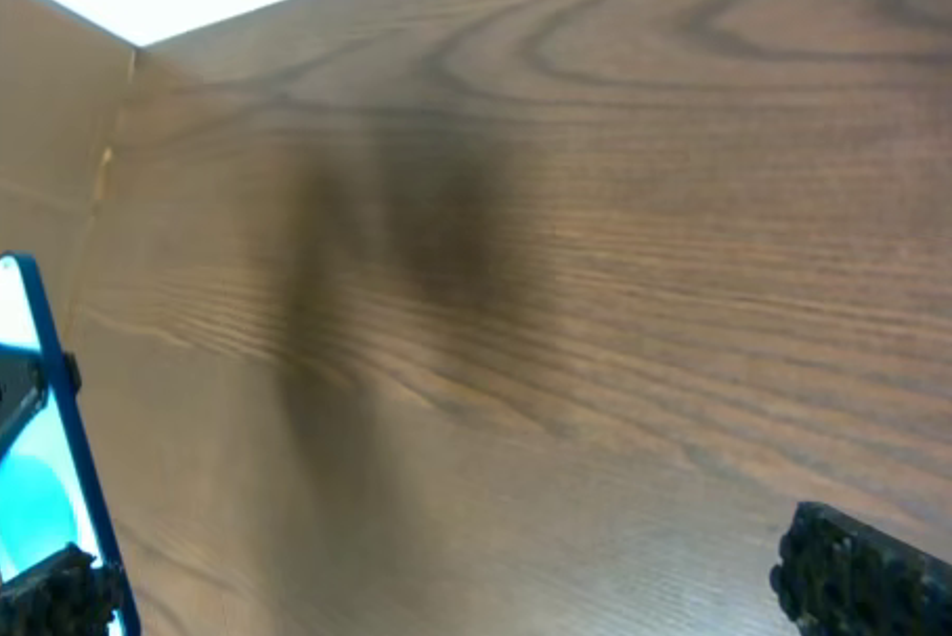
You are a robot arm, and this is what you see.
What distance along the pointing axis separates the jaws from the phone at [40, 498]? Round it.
About 14 cm.

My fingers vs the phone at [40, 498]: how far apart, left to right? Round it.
15 cm left.

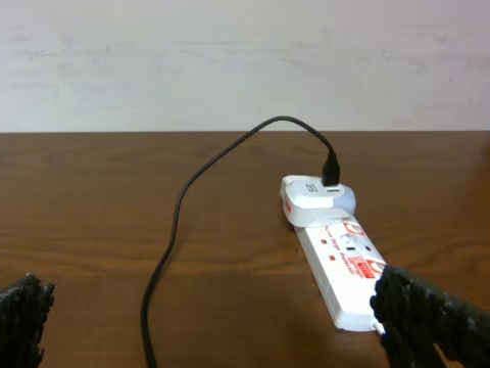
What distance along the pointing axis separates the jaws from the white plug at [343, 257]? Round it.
About 18 cm.

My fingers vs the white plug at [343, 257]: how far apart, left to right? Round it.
13 cm right.

